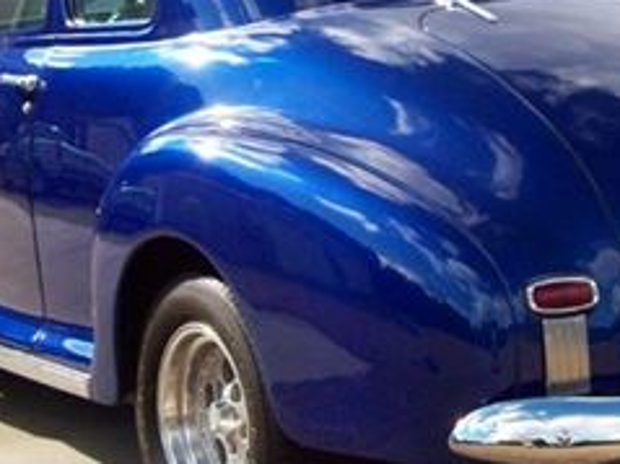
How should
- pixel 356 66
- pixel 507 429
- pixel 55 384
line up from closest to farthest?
pixel 507 429 → pixel 356 66 → pixel 55 384

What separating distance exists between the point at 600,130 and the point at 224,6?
1.19m

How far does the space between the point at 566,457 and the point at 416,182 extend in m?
0.67

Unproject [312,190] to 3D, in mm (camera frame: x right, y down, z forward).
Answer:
(6, -92, 3539)

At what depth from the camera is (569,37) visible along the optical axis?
3.89 meters

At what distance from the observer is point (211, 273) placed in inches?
157

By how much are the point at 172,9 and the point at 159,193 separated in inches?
26.7

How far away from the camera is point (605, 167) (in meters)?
3.46

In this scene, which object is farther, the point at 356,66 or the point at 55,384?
the point at 55,384

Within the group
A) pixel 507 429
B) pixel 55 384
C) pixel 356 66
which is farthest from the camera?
pixel 55 384

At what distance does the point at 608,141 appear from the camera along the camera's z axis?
352cm

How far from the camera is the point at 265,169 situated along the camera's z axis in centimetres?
367

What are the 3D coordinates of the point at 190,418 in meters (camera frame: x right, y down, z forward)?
(-0.30, 0.47, 4.09)

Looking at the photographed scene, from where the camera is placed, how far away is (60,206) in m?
4.67

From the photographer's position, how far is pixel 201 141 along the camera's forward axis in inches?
154

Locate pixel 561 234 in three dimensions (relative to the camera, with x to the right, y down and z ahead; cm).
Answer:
(53, 1, 333)

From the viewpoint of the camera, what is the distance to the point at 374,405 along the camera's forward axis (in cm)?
340

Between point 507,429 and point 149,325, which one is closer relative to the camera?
point 507,429

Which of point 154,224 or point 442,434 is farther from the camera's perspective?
point 154,224

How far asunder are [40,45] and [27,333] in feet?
2.90

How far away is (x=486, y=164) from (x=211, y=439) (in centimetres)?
110

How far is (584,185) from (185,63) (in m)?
1.28

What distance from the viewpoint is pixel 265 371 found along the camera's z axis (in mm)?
3638
